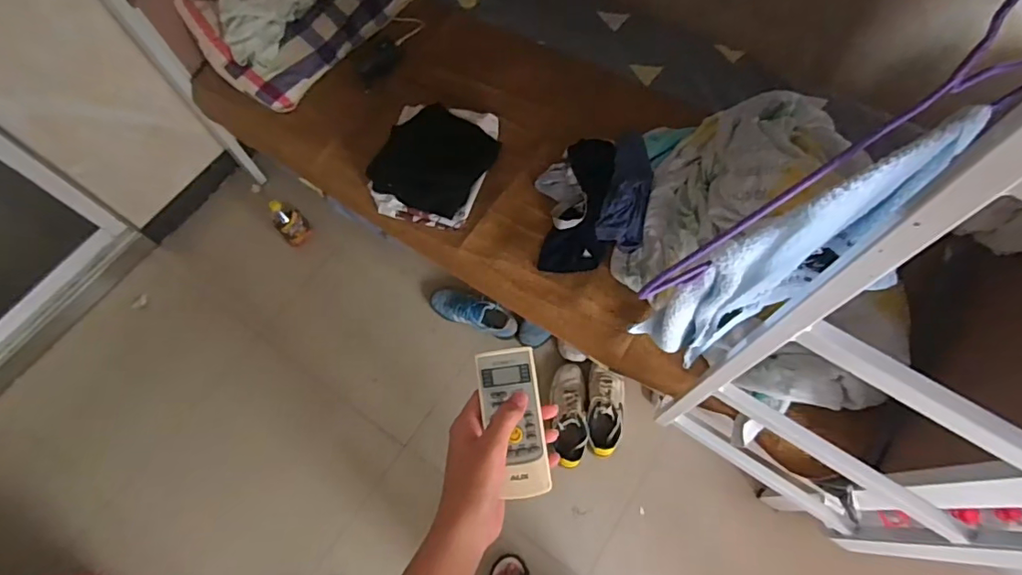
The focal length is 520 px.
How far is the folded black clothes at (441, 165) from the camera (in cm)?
129.9
